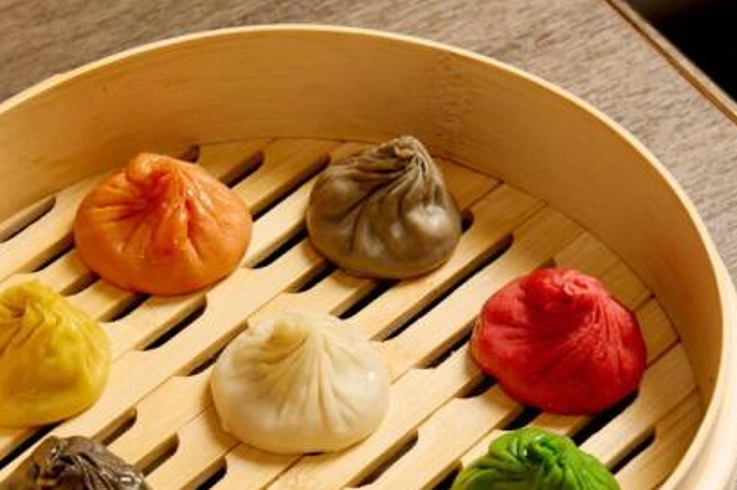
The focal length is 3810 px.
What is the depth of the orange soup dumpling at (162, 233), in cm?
106.9
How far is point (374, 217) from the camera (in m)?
1.076
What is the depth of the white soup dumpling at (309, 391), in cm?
103.0
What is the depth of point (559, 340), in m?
1.044
